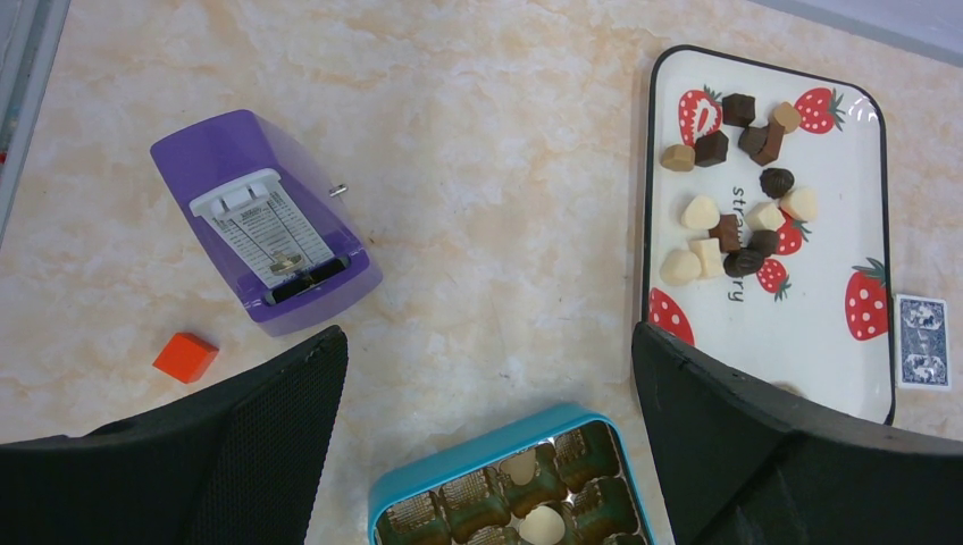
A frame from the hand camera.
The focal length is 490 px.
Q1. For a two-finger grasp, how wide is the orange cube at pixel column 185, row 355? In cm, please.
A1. 2.9cm wide.

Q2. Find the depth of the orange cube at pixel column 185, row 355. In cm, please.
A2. Approximately 32.0cm.

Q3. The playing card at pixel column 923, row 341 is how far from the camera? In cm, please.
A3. Roughly 46.8cm from the viewpoint.

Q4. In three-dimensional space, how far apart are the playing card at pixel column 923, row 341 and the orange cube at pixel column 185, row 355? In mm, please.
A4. Approximately 636mm.

